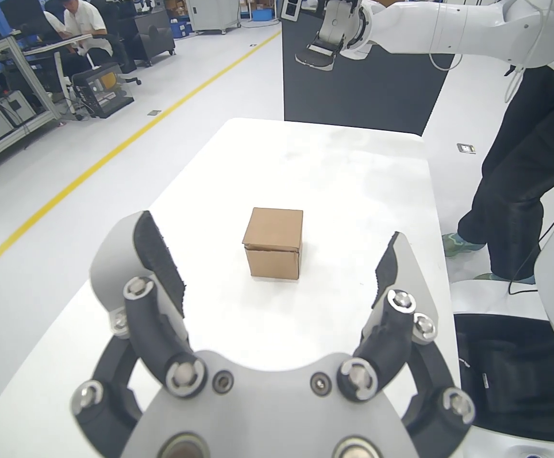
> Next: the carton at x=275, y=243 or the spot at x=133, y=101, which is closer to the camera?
The carton at x=275, y=243.
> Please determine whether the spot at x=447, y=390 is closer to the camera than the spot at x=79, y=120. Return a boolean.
True
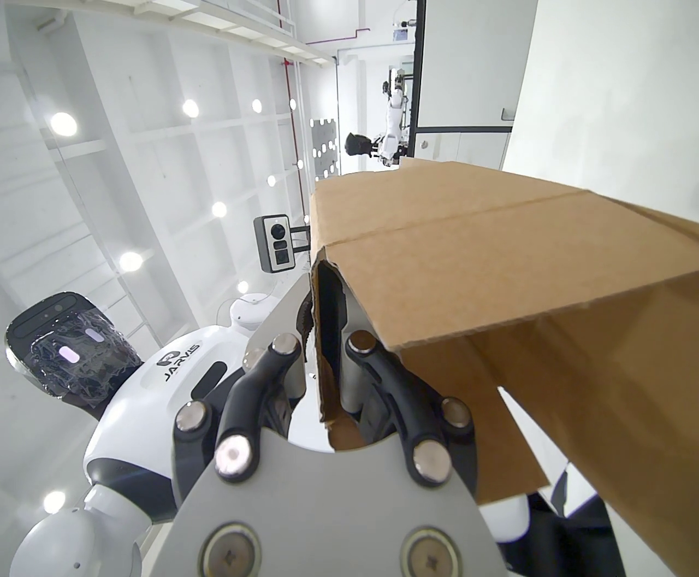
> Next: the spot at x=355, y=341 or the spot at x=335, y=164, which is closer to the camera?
The spot at x=355, y=341.
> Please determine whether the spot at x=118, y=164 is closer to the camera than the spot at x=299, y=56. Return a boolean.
True
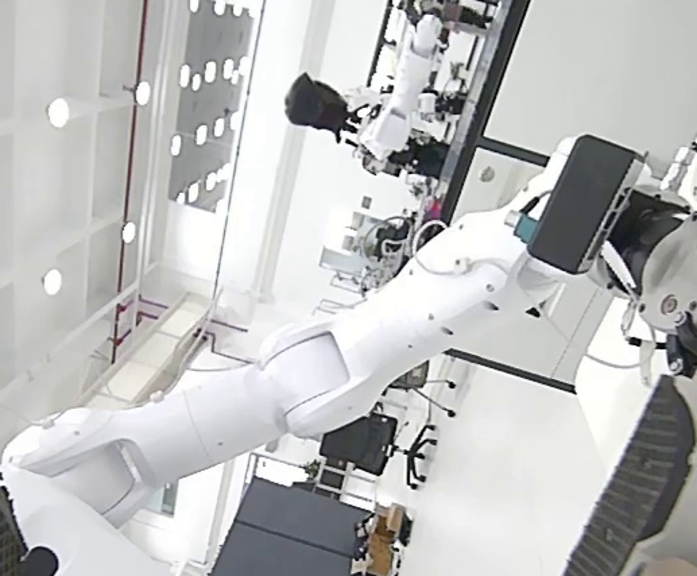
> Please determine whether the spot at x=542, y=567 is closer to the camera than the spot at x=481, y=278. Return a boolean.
False
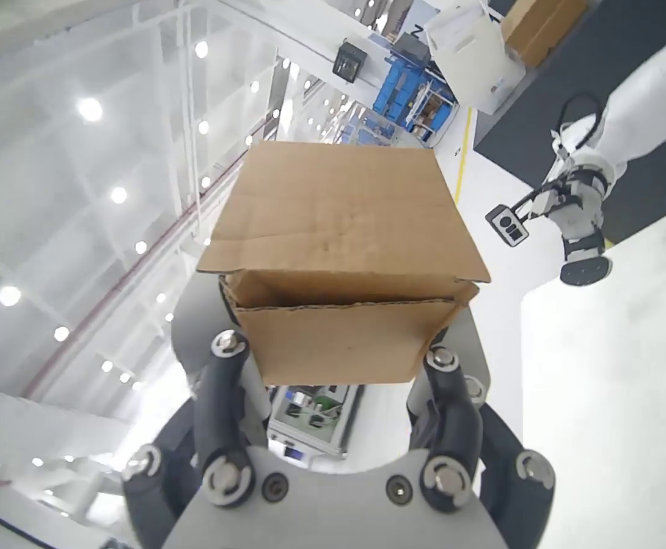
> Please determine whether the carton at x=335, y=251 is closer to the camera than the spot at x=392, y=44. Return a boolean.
True
